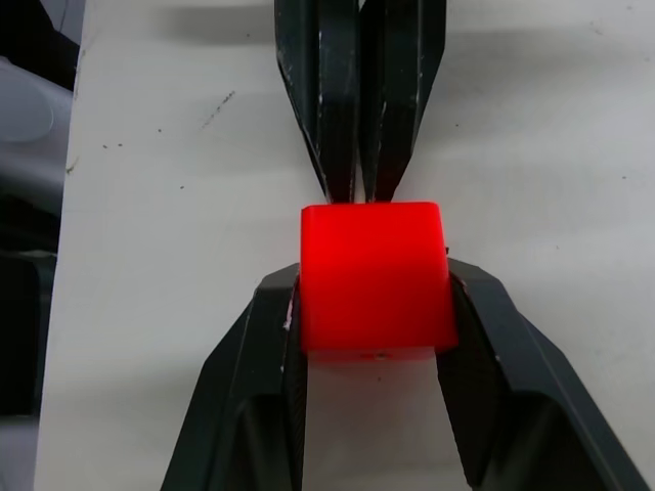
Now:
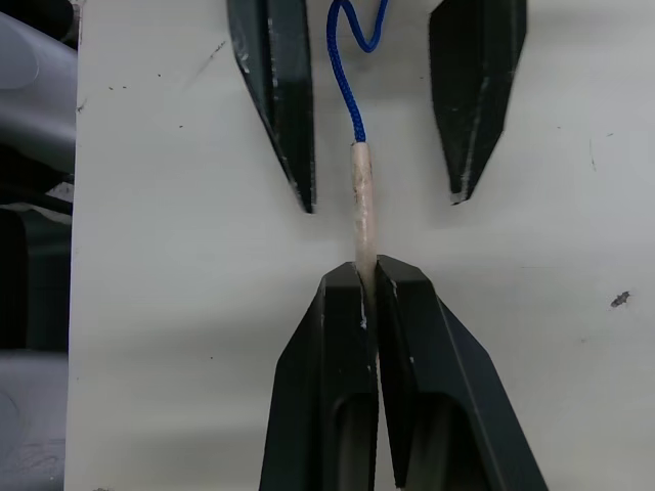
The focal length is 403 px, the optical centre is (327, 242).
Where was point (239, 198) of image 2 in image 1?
[243, 271]
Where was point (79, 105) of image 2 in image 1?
[68, 167]
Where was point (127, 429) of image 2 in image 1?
out of view
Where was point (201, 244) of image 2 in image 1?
[197, 327]
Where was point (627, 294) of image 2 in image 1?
out of view
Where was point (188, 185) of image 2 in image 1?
[185, 256]
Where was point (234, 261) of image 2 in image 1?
hidden
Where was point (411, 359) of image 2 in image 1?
on the gripper
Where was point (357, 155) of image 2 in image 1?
moved
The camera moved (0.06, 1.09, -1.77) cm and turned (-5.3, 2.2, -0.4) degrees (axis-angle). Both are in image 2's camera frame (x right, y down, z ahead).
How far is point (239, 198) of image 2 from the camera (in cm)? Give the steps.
Same point in image 1: (243, 271)
Lens distortion: small
With the camera's turn undone = (243, 271) rotated by (5.3, -2.2, 0.4) degrees = (227, 233)
Parallax in y = 233 - 198 = 35 px
Pixels from centre = 233 - 242 = -9 px
Depth = (focal length * move down - pixels from centre * move ahead) / parallax = (403 * 1.09 - (-9) * (-1.77)) / 35 = (439.27 - 15.93) / 35 = 423.34 / 35 = 12.1 cm
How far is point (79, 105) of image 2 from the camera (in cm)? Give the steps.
Same point in image 1: (68, 167)
Lens distortion: small
With the camera's turn undone = (68, 167) rotated by (5.3, -2.2, 0.4) degrees = (40, 123)
Parallax in x = 40 - 79 = -39 px
Pixels from centre = 40 - 327 = -287 px
Depth = (focal length * move right - pixels from centre * move ahead) / parallax = (403 * 0.06 - (-287) * (-1.77)) / (-39) = (24.18 - 507.99) / (-39) = -483.81 / (-39) = 12.4 cm
